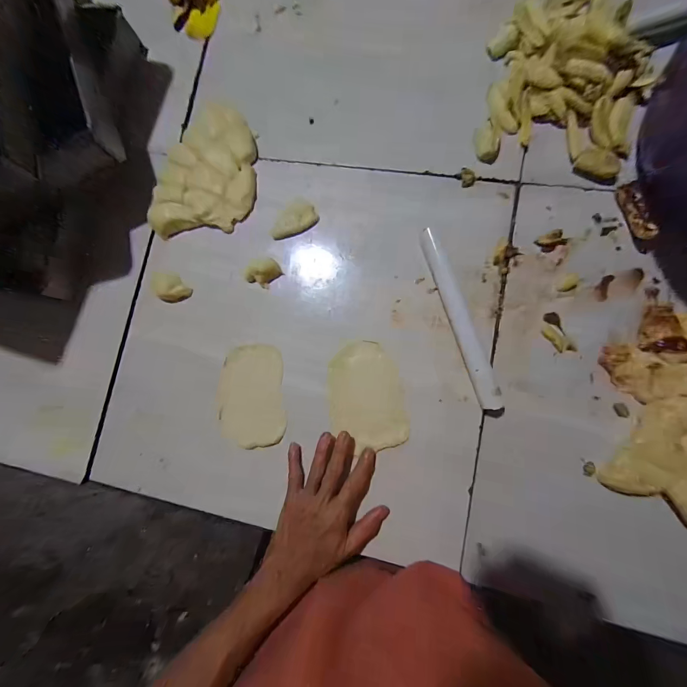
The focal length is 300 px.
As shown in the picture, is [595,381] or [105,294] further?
[105,294]

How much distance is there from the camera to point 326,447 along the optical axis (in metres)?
0.37

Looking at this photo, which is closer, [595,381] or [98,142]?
[595,381]

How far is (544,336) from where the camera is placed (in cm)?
37.0

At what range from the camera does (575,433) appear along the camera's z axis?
1.177ft

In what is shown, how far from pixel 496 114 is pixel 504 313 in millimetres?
270

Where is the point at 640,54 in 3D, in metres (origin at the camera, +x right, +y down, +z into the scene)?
(0.349, -0.340, 0.356)

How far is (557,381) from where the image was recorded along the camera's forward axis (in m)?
0.37

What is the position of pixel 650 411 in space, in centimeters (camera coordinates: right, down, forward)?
(34.6, 7.7, 34.1)

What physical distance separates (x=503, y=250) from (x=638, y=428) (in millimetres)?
254

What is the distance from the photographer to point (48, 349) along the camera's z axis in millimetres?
426

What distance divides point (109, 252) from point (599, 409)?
73.1 centimetres

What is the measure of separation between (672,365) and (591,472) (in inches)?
5.86

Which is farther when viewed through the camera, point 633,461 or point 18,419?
point 18,419

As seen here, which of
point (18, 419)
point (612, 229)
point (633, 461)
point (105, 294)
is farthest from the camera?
point (105, 294)

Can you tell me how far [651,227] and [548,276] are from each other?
109 millimetres

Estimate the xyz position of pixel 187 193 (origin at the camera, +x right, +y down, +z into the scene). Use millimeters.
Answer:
(-226, -217, 438)

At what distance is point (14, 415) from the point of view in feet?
1.35

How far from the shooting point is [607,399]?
355mm

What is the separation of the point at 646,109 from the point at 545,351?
31.6 centimetres

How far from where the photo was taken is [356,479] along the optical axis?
1.184 ft

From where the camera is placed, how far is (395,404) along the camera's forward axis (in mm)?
386

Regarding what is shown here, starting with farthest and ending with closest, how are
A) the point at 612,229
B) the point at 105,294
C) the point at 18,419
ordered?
the point at 105,294, the point at 18,419, the point at 612,229
